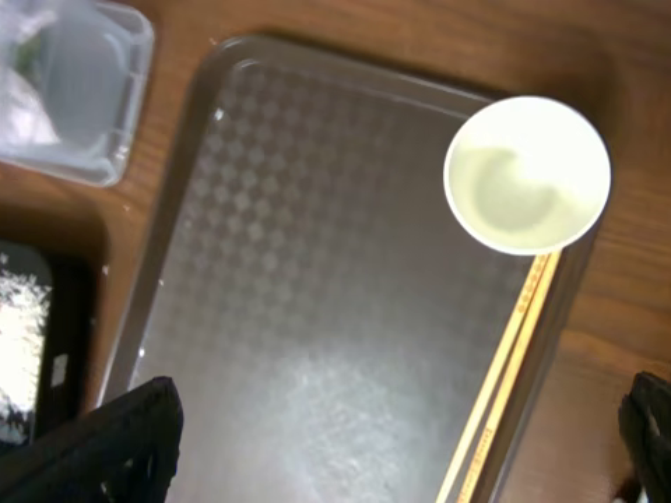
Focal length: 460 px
The width across the white cup located at (527, 159) works out to 78 millimetres.
The distance between the lens and the white cup located at (527, 159) is 231 millimetres.
